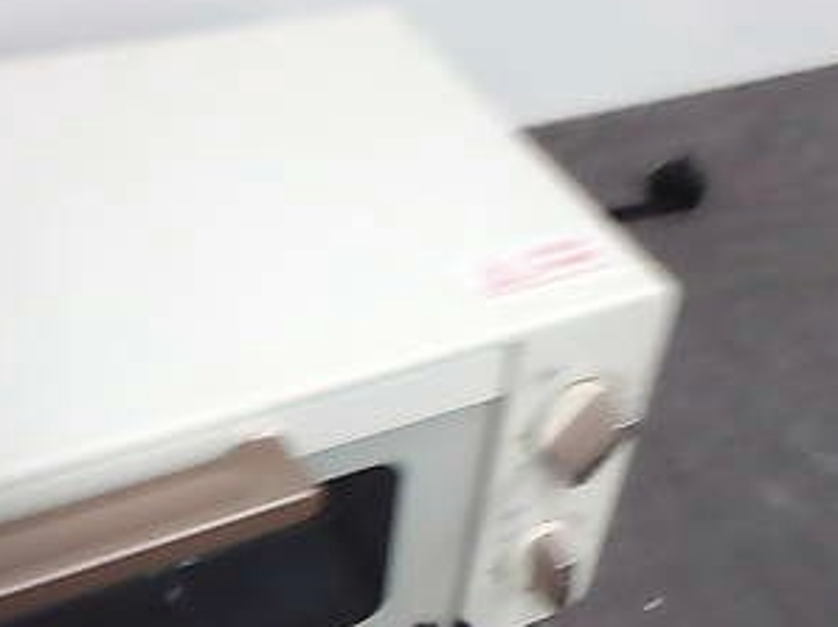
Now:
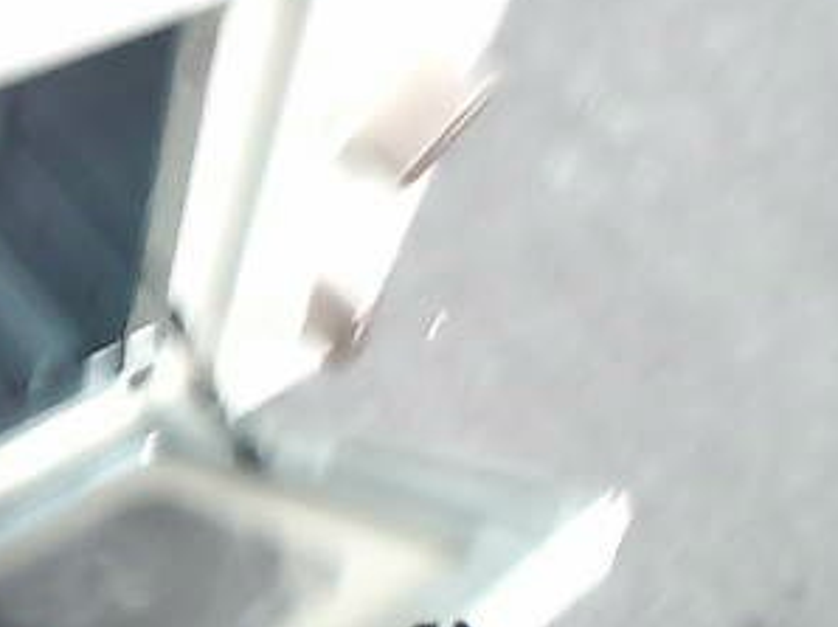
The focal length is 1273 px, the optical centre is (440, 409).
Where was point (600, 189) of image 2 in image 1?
[809, 514]
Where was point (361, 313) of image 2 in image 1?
[566, 567]
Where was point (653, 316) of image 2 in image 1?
out of view
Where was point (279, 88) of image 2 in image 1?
[493, 403]
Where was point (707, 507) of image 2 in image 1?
out of view
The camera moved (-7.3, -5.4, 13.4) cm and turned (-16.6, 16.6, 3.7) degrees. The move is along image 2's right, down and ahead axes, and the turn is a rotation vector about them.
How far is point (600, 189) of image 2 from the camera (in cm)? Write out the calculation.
Same point in image 1: (809, 514)
Lens distortion: small
Without the rotation = (809, 514) rotated by (16.6, -16.6, -3.7) degrees = (425, 130)
Shift in x = 425 - 600 = -175 px
Pixels from centre = 425 - 440 = -15 px
Depth = (focal length × move right - pixels from centre × move ahead) / shift = (1273 × (-7.3) - (-15) × 13.4) / (-175) = (-9292.9 - (-201)) / (-175) = -9091.9 / (-175) = 52.0 cm
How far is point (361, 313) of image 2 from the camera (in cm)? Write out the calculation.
Same point in image 1: (566, 567)
Lens distortion: small
Without the rotation = (566, 567) rotated by (16.6, -16.6, -3.7) degrees = (189, 196)
Shift in x = 189 - 361 = -172 px
Pixels from centre = 189 - 440 = -251 px
Depth = (focal length × move right - pixels from centre × move ahead) / shift = (1273 × (-7.3) - (-251) × 13.4) / (-172) = (-9292.9 - (-3363.4)) / (-172) = -5929.5 / (-172) = 34.5 cm
